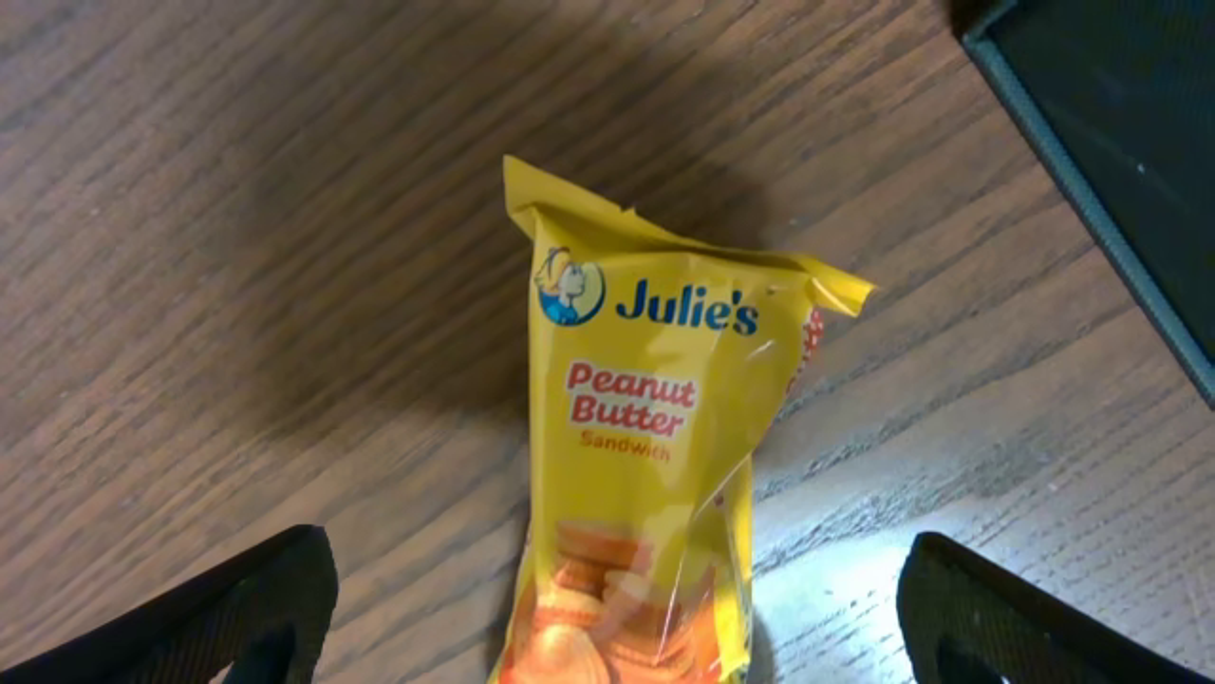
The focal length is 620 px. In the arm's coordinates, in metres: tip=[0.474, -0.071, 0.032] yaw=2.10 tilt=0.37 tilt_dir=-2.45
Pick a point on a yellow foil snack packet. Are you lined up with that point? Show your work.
Yellow foil snack packet: at (672, 322)
Going straight down, the gripper lands at: (610, 540)
Gap right in the image ≈ 0.009 m
Gap up in the image ≈ 0.037 m
Image right, in the arm's axes = (cos(yaw), sin(yaw)) = (cos(2.10), sin(2.10)) = (-0.505, 0.863)
Image up, in the arm's axes = (-sin(yaw), cos(yaw)) = (-0.863, -0.505)
Move = gap right * image right + gap up * image up = 0.009 * (-0.505, 0.863) + 0.037 * (-0.863, -0.505) = (-0.036, -0.011) m
Goal = tip + move = (0.474, -0.071) + (-0.036, -0.011) = (0.438, -0.082) m
Distance to move = sqrt((-0.036)^2 + (-0.011)^2) = 0.038 m
Lined up (within 0.02 m)? 0.038 >= 0.02, so no
